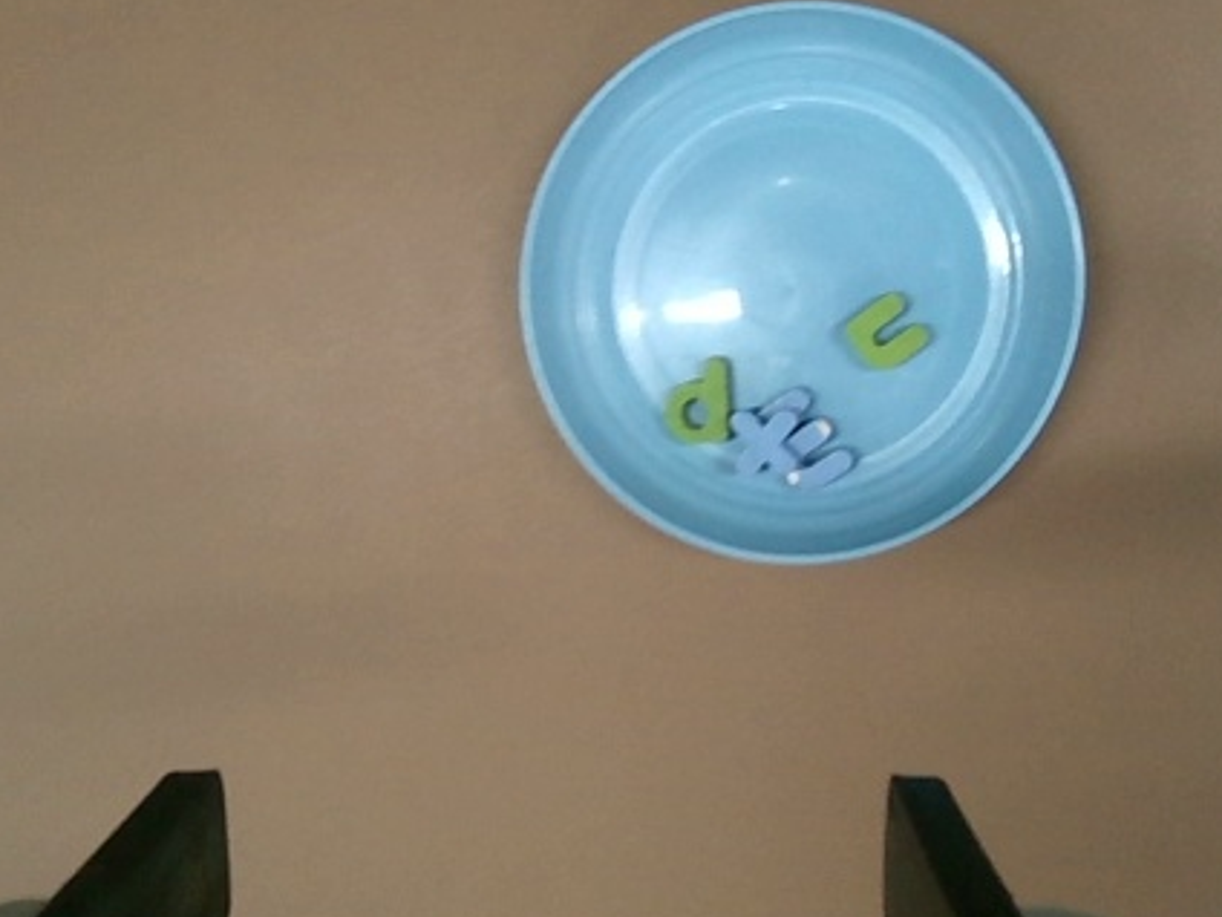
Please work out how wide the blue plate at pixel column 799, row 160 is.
0.198 metres
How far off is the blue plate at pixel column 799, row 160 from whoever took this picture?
0.415 metres
